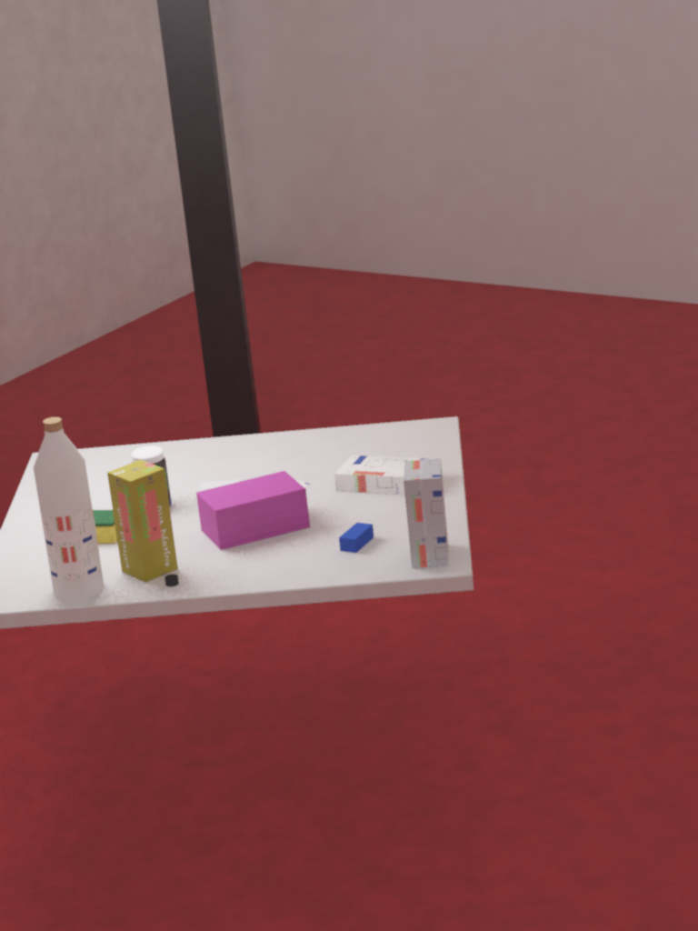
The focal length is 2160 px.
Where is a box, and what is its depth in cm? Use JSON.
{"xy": [143, 520], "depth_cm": 367.8}
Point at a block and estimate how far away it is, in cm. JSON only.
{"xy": [356, 537], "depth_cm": 373.9}
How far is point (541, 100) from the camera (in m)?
6.856
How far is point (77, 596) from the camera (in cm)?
367.1
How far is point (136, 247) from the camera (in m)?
7.192
